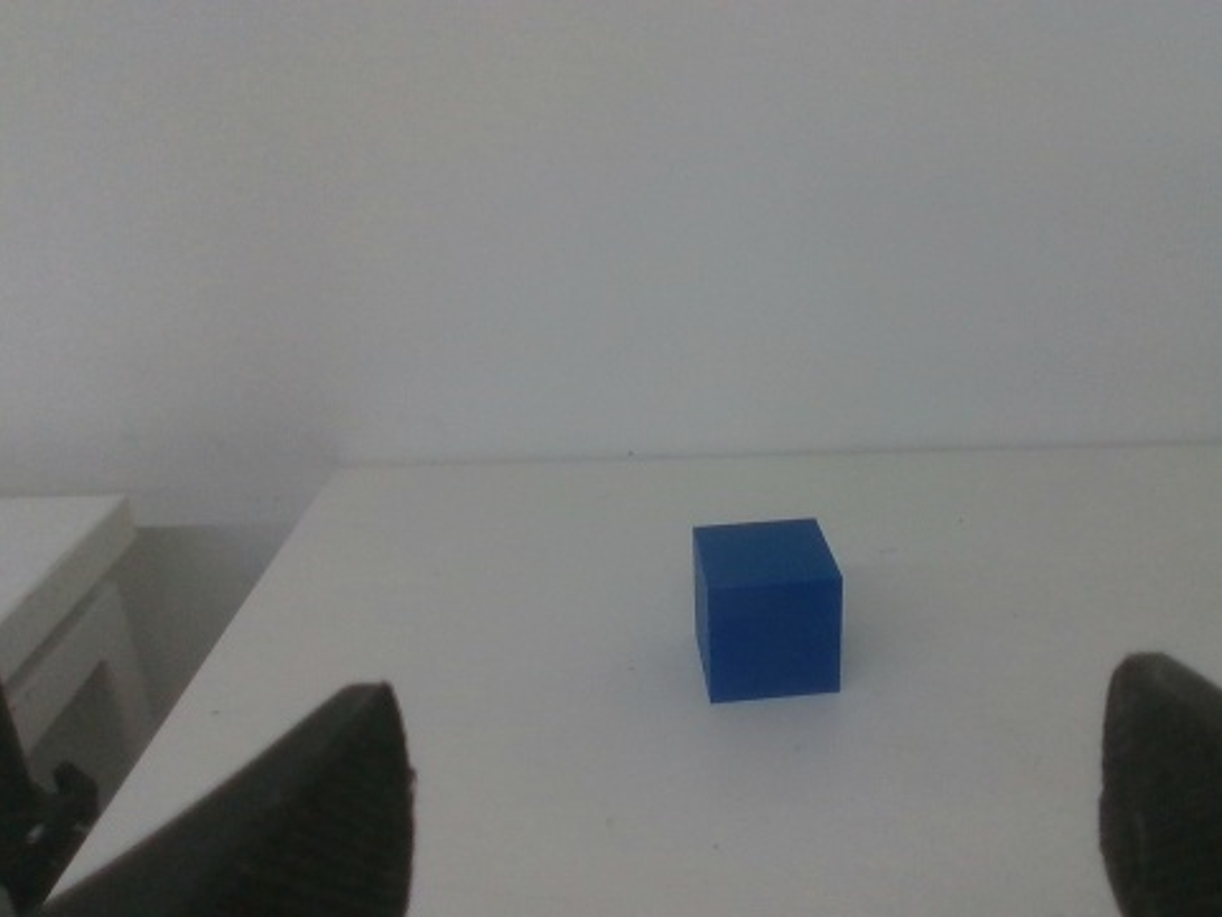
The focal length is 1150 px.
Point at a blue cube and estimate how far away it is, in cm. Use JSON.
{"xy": [767, 610], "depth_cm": 44.0}
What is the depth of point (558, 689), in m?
0.466
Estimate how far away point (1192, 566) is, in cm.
54.3
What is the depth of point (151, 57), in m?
0.571
